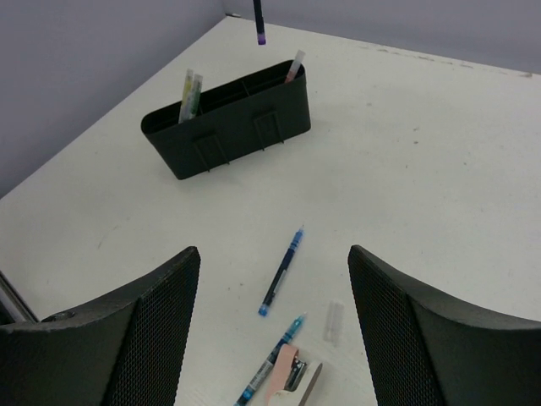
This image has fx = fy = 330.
In three-dimensional space, how far apart are the pinkish pen at pixel (293, 65) and the pinkish-white block at pixel (297, 383) in mm? Leave out the unit. Answer: 394
In three-dimensional space, how far apart are the spot at pixel (272, 93) and the spot at pixel (73, 98) in mm? Leave out the unit. Answer: 455
In three-dimensional space, how far apart are the blue pen at pixel (281, 270) and the black organiser tray at pixel (245, 126) in mm? Leave out the unit. Answer: 215
